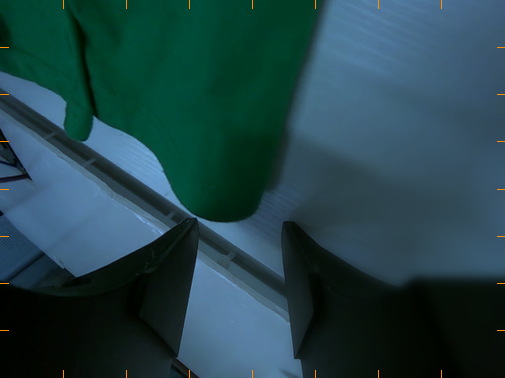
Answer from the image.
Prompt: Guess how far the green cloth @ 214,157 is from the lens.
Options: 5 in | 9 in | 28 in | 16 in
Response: 5 in

